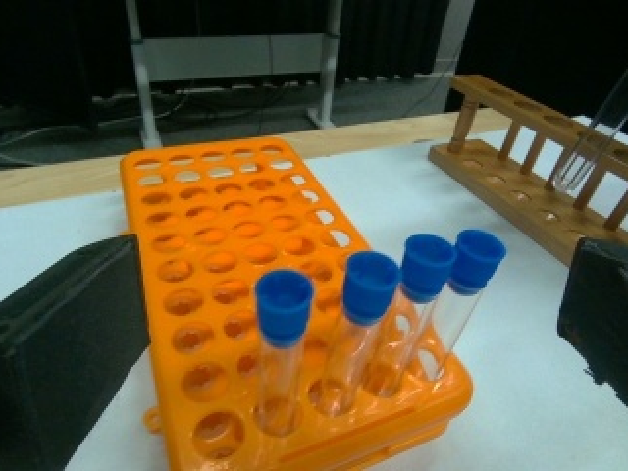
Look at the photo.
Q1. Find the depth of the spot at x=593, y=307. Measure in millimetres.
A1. Approx. 80 millimetres

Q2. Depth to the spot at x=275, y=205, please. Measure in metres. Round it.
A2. Approx. 0.27 metres

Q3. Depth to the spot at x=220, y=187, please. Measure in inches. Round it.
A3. Approx. 11 inches

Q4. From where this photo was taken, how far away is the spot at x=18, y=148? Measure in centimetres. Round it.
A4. Approx. 159 centimetres

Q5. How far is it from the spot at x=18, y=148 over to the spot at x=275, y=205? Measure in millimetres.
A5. Approx. 1736 millimetres

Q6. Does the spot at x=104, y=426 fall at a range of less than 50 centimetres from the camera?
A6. Yes

